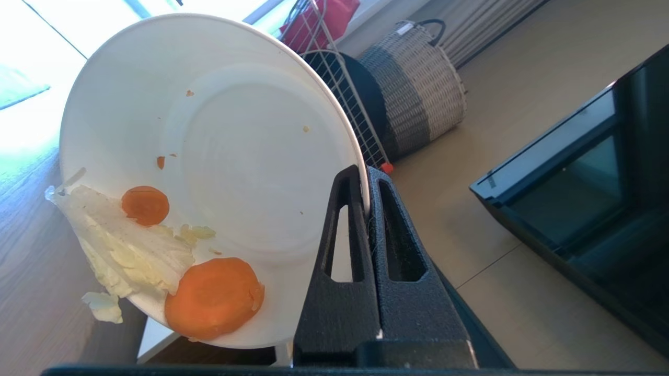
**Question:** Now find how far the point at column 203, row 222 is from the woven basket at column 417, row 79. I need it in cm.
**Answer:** 97.1

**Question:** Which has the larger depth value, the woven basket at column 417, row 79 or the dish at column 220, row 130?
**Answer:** woven basket

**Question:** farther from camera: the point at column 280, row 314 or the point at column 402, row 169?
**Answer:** point at column 402, row 169

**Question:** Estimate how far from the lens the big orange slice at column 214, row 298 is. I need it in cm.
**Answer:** 14.3

